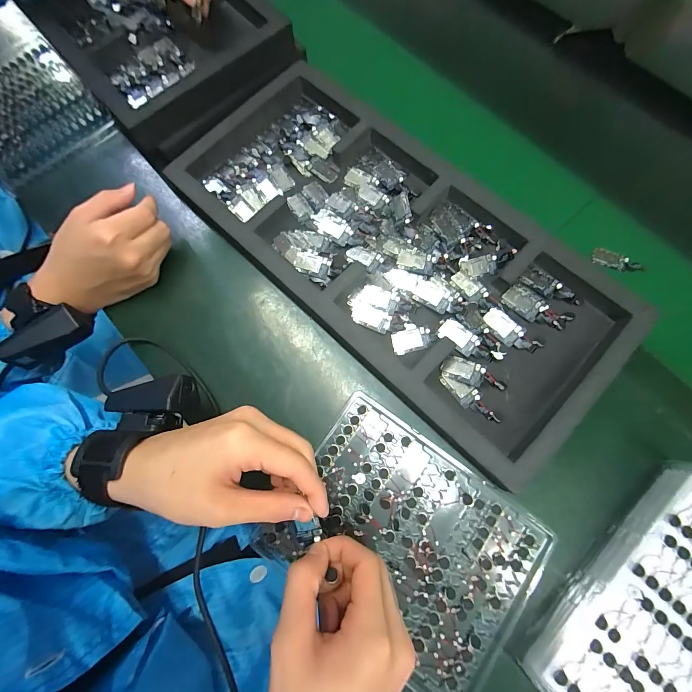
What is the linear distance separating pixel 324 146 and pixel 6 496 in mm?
423

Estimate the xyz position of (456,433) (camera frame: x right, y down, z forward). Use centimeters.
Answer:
(9.7, 7.6, 28.4)

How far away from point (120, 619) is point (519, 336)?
40.0 centimetres

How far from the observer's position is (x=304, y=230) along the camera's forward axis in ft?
1.181

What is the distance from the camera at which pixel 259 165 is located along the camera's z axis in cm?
38.1

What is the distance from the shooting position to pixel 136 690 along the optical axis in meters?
0.204

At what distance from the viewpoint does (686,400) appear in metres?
0.304

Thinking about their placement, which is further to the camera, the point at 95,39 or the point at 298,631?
the point at 95,39

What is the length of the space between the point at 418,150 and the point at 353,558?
1.287 feet

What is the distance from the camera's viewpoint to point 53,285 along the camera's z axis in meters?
0.303

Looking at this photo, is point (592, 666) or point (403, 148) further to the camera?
point (403, 148)

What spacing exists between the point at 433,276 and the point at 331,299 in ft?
0.358

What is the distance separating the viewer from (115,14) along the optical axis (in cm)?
40.7

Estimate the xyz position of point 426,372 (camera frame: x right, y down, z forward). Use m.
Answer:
(0.075, 0.024, 0.299)

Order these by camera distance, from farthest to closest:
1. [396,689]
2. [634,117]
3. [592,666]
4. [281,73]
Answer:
[634,117]
[281,73]
[592,666]
[396,689]

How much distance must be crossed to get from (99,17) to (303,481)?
607mm

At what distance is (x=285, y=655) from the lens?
184mm

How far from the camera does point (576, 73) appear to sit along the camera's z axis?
48.7 centimetres

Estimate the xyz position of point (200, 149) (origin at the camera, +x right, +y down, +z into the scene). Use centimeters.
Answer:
(-16.7, -22.6, 37.2)

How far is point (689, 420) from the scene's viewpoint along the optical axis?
300mm

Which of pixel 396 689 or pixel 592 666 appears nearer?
pixel 396 689

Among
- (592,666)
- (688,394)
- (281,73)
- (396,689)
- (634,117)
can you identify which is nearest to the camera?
(396,689)

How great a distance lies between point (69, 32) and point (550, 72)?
663 millimetres
